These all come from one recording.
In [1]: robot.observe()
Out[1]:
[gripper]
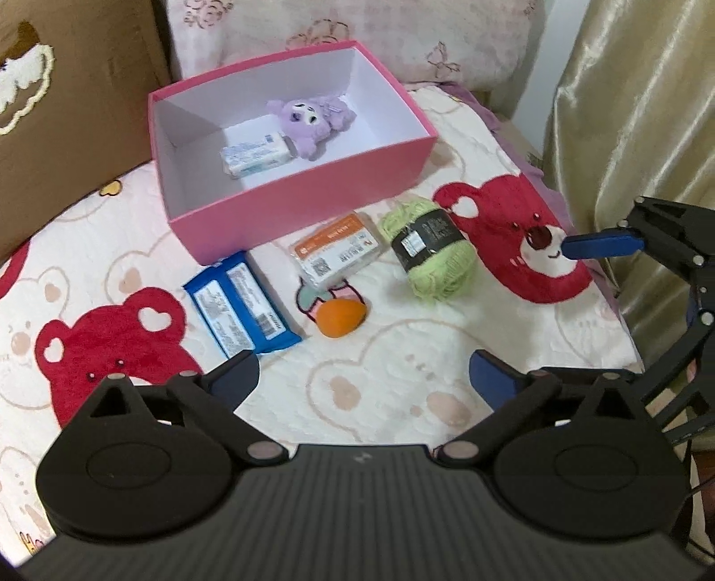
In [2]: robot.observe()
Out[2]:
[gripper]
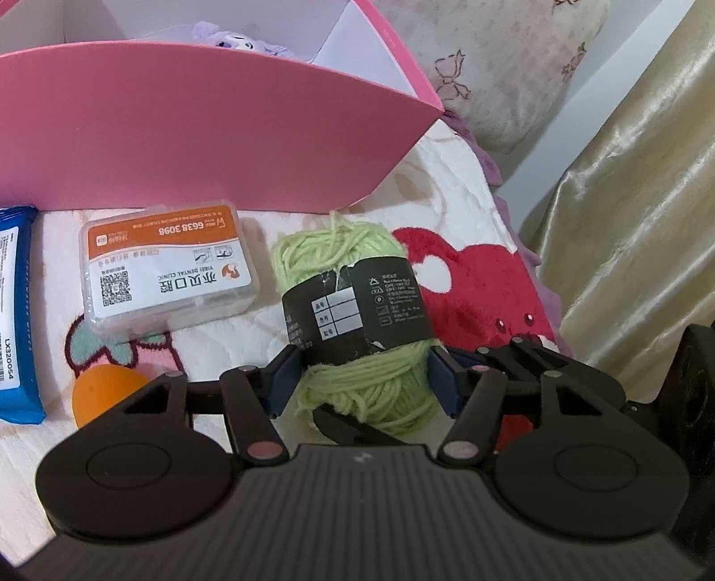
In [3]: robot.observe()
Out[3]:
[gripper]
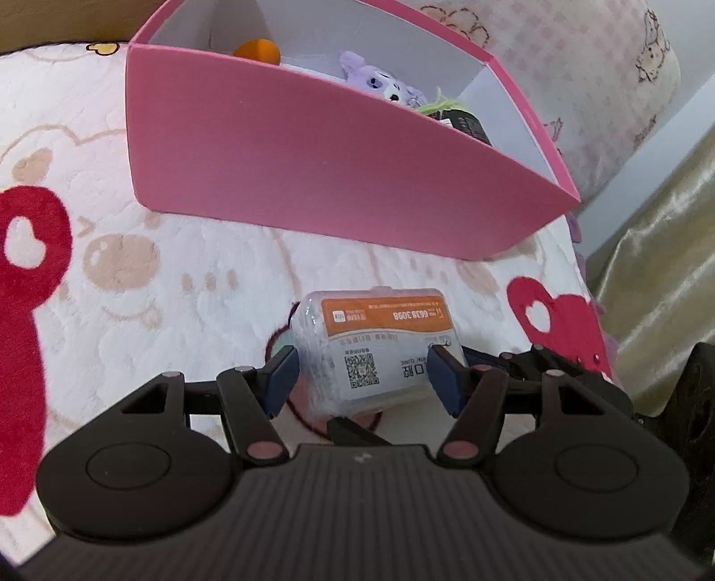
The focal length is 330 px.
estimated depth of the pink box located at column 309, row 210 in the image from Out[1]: 35.0 centimetres.
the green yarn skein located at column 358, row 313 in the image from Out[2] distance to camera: 14.1 centimetres.
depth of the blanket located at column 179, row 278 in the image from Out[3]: 16.5 centimetres.
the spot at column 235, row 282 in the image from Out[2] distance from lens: 15.1 centimetres.
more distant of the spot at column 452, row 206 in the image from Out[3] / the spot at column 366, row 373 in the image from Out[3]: The spot at column 452, row 206 in the image from Out[3].
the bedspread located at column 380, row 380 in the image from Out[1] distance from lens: 33.5 centimetres.
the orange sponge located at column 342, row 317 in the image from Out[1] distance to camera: 33.1 centimetres.
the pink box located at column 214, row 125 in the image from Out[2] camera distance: 13.1 centimetres.
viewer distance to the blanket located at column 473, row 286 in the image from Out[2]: 26.8 centimetres.
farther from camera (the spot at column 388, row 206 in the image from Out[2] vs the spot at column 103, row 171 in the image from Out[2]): The spot at column 388, row 206 in the image from Out[2].
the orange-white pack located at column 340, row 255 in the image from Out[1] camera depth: 35.0 centimetres.
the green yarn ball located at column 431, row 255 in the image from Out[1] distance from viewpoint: 32.9 centimetres.
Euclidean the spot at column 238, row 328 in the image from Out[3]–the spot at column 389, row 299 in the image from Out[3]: 8.2 centimetres.
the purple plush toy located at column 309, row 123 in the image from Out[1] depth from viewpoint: 39.7 centimetres.
